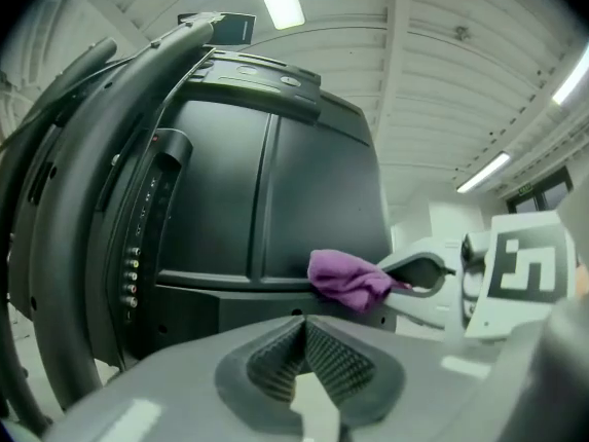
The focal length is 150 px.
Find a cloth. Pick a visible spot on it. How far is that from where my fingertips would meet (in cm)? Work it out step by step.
Where the fingertips would meet: pixel (309, 309), depth ≈ 11.0 cm
Cloth: pixel (346, 278), depth ≈ 16.4 cm
Ahead = object depth - fingertip depth = 16.4 - 11.0 = 5.4 cm
Right of the fingertips ≈ 4.4 cm
Down from the fingertips ≈ -1.0 cm
Straight-line distance = √(ahead² + right² + down²) = √(5.4² + 4.4² + (-1.0)²) = 7.0 cm
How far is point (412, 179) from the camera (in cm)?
249.8
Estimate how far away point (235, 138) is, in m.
0.215
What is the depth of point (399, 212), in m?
3.638
